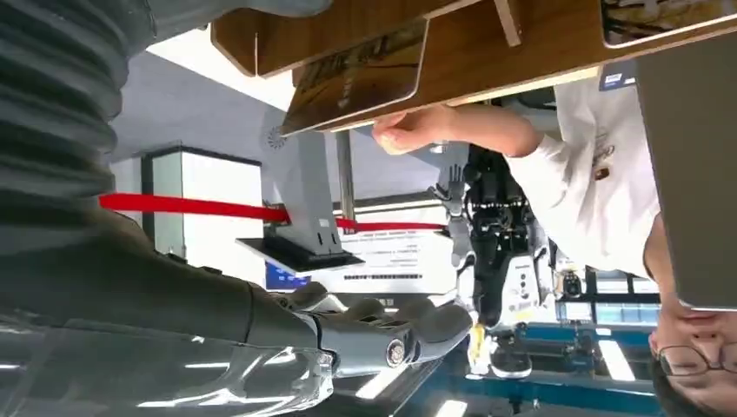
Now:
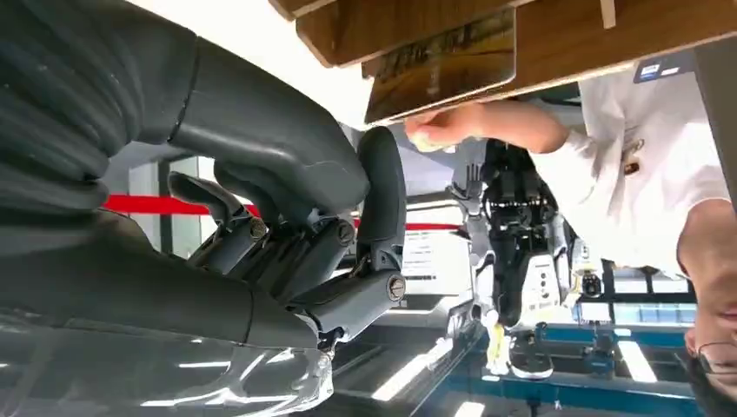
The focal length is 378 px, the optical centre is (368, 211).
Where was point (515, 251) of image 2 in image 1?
[496, 252]
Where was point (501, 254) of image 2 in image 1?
[482, 254]
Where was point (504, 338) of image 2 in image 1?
[485, 338]
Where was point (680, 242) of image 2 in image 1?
[647, 247]
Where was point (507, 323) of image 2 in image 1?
[488, 323]
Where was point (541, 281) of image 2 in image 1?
[520, 282]
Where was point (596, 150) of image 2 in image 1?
[569, 155]
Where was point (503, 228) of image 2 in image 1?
[484, 229]
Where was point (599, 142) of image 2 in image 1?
[572, 147]
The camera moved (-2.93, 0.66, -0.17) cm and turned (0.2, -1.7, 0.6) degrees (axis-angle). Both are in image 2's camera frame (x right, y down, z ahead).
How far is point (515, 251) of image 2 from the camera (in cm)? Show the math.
In image 1: (496, 252)
Lens distortion: small
Corrected for the turn = (496, 252) rotated by (-0.2, 1.7, -0.6) degrees = (509, 252)
Disparity in x = 509 - 515 = -6 px, too small to triangulate
Estimated depth ≈ 193.9 cm
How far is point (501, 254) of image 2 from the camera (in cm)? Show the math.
In image 1: (482, 254)
Lens distortion: small
Corrected for the turn = (482, 254) rotated by (-0.2, 1.7, -0.6) degrees = (495, 254)
Disparity in x = 495 - 501 = -6 px, too small to triangulate
Estimated depth ≈ 193.8 cm
